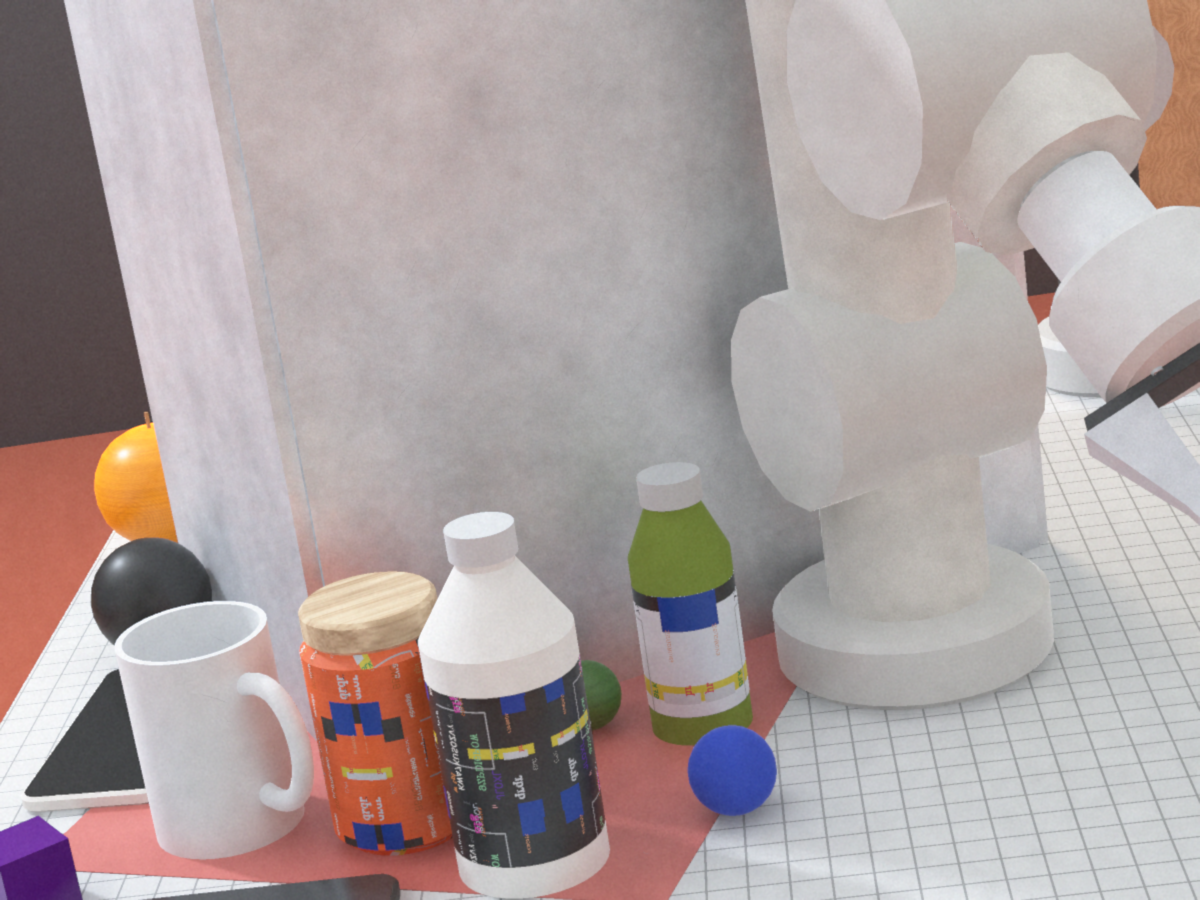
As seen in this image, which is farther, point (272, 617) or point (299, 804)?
point (272, 617)

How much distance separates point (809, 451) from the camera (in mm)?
1155

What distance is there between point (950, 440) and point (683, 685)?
0.559ft

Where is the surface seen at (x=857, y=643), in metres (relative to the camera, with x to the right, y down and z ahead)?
(0.123, 0.092, 1.170)

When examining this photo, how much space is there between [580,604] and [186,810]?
8.90 inches

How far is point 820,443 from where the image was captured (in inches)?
44.98

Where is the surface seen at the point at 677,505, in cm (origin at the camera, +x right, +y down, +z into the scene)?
(3.6, 2.6, 114.0)

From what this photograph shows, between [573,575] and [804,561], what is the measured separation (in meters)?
0.13

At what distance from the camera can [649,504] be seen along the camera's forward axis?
45.02 inches

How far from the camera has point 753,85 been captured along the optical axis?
1.20 m

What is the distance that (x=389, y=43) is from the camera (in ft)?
3.66

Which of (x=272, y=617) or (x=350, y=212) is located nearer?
(x=350, y=212)

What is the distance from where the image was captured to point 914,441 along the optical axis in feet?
3.75

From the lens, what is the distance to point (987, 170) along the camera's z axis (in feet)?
3.18

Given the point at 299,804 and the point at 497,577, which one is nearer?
the point at 497,577

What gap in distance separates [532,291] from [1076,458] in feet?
1.42

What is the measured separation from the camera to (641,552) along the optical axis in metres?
1.15
